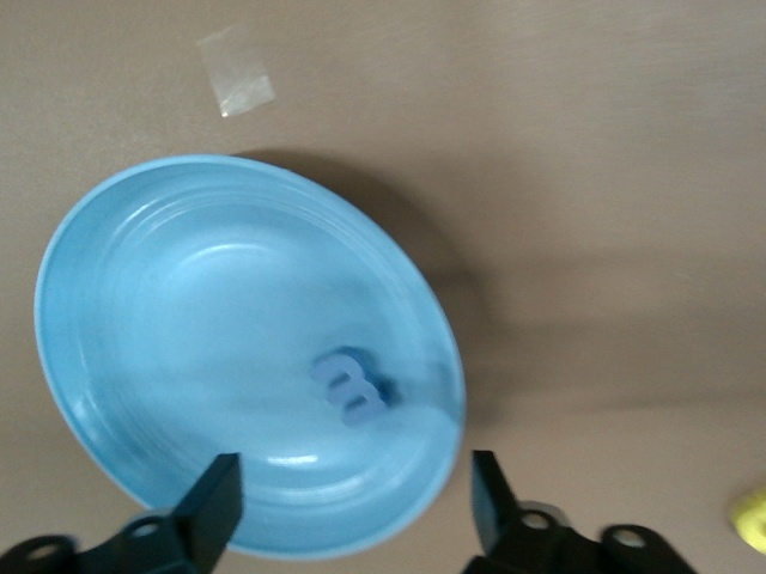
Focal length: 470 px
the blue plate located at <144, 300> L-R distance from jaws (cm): left: 10.6
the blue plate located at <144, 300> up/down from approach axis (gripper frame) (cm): up: 5.3
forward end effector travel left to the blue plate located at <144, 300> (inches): 2.4
